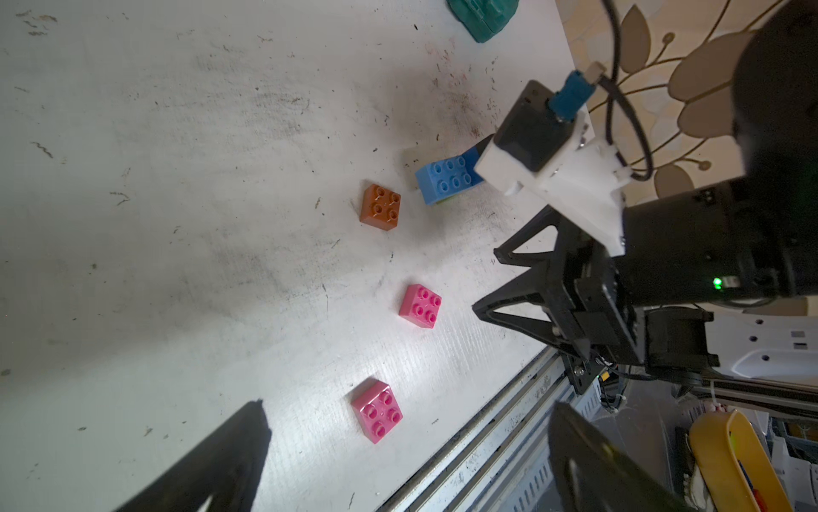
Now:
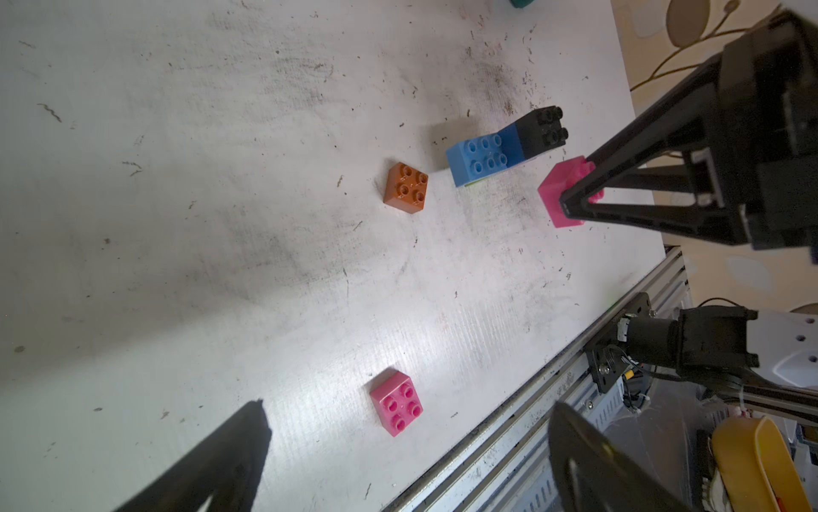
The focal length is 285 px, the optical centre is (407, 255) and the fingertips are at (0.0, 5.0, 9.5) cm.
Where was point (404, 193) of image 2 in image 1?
[378, 212]
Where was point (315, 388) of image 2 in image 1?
[296, 400]
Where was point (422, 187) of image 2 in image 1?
[395, 205]
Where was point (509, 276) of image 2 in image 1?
[483, 285]
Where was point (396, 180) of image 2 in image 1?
[371, 200]
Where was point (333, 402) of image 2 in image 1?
[315, 413]
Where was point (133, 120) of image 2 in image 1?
[120, 154]
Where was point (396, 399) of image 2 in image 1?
[375, 407]
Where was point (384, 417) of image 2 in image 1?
[365, 425]
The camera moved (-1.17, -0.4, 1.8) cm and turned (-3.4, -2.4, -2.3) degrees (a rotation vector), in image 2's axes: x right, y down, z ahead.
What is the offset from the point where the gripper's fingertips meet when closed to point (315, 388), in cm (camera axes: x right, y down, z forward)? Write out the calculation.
Match in image 1: (296, 400)
Lens distortion: small
Without the rotation = (296, 400) rotated by (3.4, 2.4, 2.3) degrees = (307, 373)
Disparity in y = 373 - 388 = -15 px
Pixels from centre = 373 - 255 = 118 px
Depth = (focal length * move down - pixels from centre * move ahead) / disparity = (285 * (-0.4) - 118 * 1.8) / (-15) = (-114 - 212.4) / (-15) = -326.4 / (-15) = 21.8 cm
Right of the camera ≈ -7.0 cm
Down from the camera ≈ 9.5 cm
From the fingertips = (right, down, depth) - fingertips = (-7.0, 9.5, 21.8) - (0.0, 5.0, 9.5) = (-7.0, 4.5, 12.3) cm
Between the fingers? no
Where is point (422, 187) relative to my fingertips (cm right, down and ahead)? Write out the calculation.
Match in image 1: (395, 205)
Lens distortion: small
Without the rotation = (395, 205) rotated by (3.4, 2.4, 2.3) degrees = (409, 187)
Disparity in x = 409 - 422 = -13 px
Pixels from centre = 409 - 407 = 2 px
Depth = (focal length * move right - pixels from centre * move ahead) / disparity = (285 * (-1.17) - 2 * 1.8) / (-13) = (-333.45 - 3.6) / (-13) = -337.05 / (-13) = 25.9 cm
Right of the camera ≈ 1.4 cm
Down from the camera ≈ -5.8 cm
From the fingertips = (right, down, depth) - fingertips = (1.4, -5.8, 25.9) - (0.0, 5.0, 9.5) = (1.4, -10.8, 16.4) cm
Between the fingers? no
